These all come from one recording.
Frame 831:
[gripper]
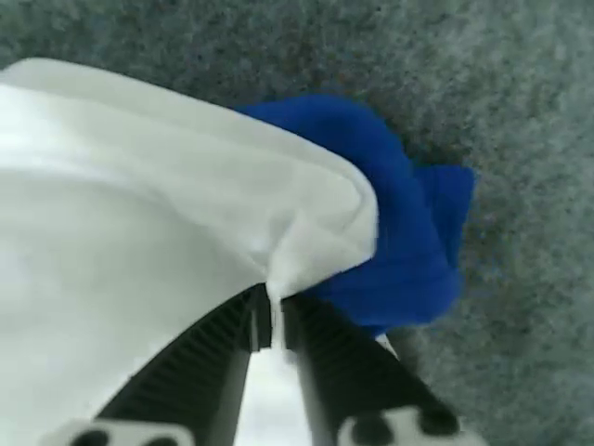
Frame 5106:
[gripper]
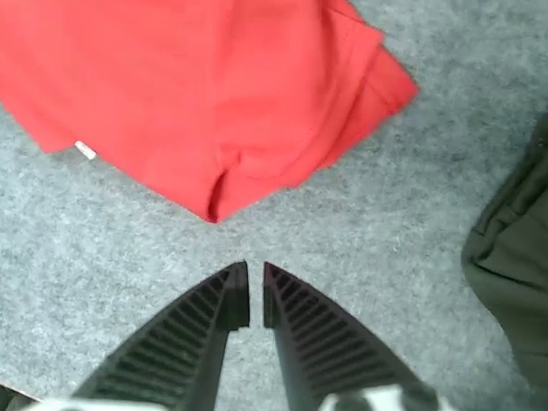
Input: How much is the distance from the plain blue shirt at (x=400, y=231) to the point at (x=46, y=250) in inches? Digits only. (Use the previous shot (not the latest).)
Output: 4.8
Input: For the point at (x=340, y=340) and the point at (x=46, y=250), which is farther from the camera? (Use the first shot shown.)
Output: point at (x=46, y=250)
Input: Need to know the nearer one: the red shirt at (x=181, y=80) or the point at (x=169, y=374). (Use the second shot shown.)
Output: point at (x=169, y=374)
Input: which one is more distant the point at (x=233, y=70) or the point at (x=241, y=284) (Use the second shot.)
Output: point at (x=233, y=70)
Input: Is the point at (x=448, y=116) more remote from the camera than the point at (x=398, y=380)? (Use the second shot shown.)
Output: yes
